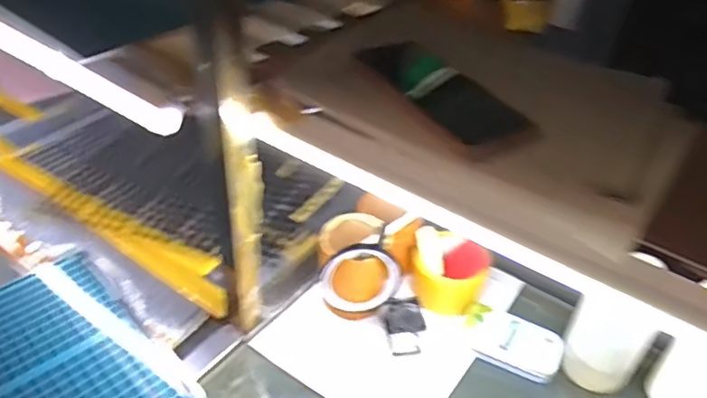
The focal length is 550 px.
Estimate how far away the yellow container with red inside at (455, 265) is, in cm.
67.9
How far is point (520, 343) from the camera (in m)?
0.62
